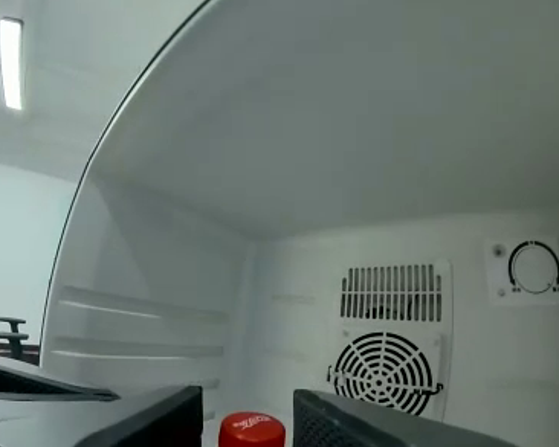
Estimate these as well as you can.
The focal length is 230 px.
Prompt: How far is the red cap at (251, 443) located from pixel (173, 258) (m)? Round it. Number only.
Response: 0.21

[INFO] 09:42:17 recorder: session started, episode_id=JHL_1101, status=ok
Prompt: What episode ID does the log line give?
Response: JHL_1101

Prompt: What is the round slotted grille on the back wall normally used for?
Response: It normally covers a fan or vent while letting air flow through.

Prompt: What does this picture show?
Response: It shows the inside of a white, fridge-like compartment with vents on its back wall, and a red cap between two dark gripper fingers at the bottom.

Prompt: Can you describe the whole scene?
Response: The camera looks into a white compartment with ridged side walls, a slotted vent and a round grille on the back wall. At the bottom, a red cap with pale lettering sits between two dark gripper fingers. A bright ceiling light and part of a room can be seen on the left, outside the compartment.

